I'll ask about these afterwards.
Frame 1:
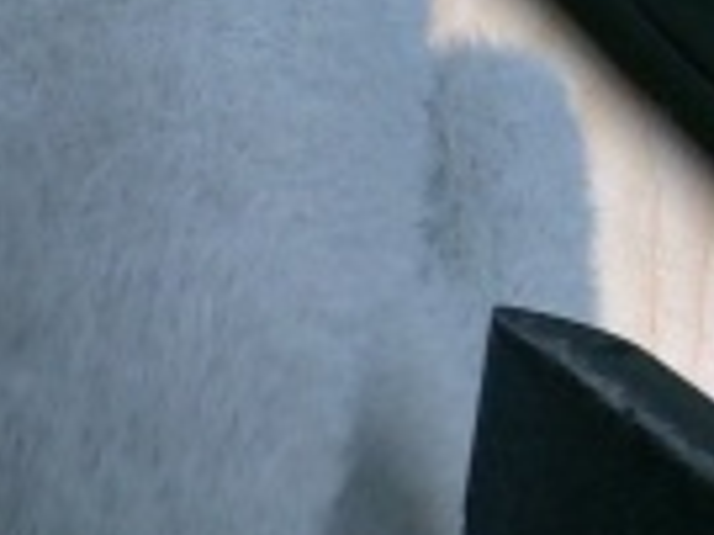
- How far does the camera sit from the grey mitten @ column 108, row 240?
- Estimated at 11.4 centimetres.
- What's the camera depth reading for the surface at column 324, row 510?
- 10.2 centimetres from the camera.
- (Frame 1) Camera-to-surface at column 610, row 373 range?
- I'd estimate 9.3 centimetres.
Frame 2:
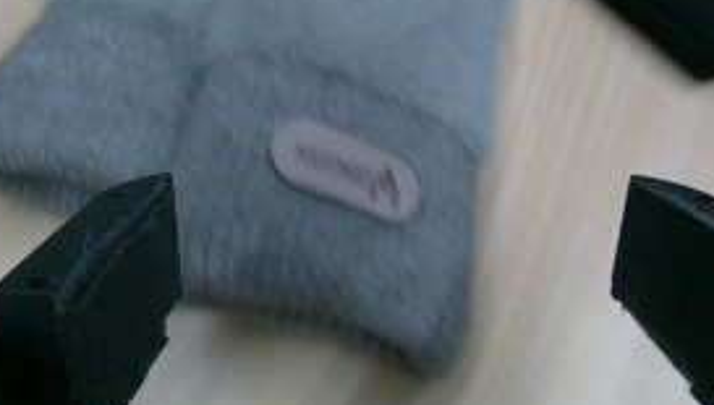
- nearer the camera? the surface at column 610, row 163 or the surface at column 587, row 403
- The surface at column 587, row 403.
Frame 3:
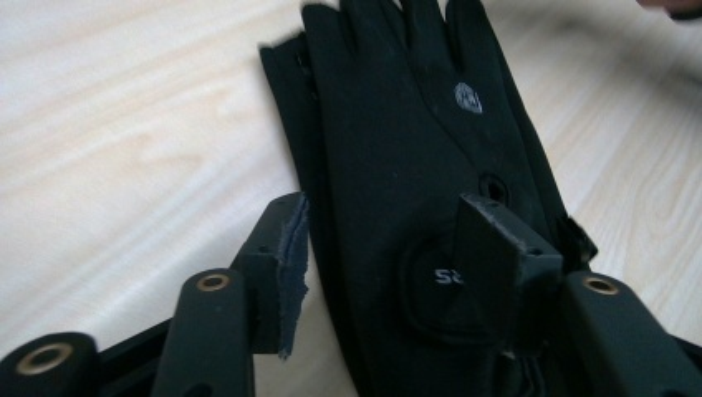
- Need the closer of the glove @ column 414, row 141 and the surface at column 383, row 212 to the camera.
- The surface at column 383, row 212 is closer.
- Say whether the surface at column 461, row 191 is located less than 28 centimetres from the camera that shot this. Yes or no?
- Yes.
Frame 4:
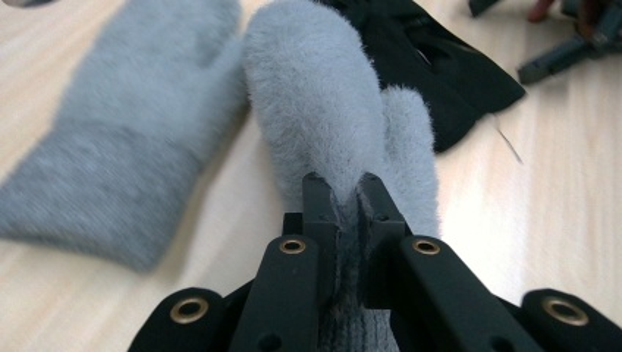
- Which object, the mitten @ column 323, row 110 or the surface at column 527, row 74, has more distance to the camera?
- Farther: the surface at column 527, row 74
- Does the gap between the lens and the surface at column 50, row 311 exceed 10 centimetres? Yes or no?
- Yes.
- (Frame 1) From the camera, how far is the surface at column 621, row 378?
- Maybe 9.2 centimetres.
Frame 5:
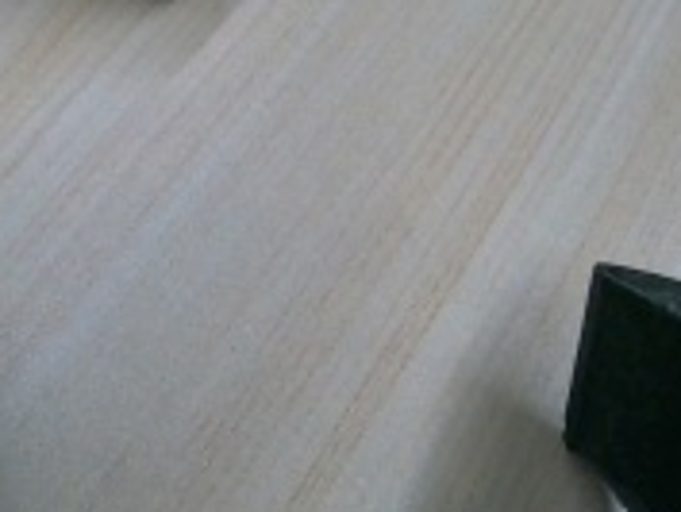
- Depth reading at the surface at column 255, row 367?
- Roughly 10.8 centimetres.
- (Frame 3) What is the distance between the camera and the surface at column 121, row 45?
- Approximately 16.2 centimetres.
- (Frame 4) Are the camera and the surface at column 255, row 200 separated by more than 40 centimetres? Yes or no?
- No.
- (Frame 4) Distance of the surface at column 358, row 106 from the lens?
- Its depth is about 13.1 centimetres.
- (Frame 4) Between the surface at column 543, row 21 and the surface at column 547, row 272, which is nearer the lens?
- That would be the surface at column 547, row 272.
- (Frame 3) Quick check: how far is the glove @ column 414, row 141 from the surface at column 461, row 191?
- I'd say 2.6 centimetres.
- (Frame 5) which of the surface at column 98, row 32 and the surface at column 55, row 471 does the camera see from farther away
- It's the surface at column 98, row 32.
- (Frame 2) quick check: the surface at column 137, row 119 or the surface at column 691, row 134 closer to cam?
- That would be the surface at column 137, row 119.
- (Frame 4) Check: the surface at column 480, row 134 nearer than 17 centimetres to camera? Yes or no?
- No.
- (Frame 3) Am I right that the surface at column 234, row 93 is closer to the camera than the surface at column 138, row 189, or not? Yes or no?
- No.
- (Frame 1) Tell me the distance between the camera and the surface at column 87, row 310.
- Approximately 10.7 centimetres.
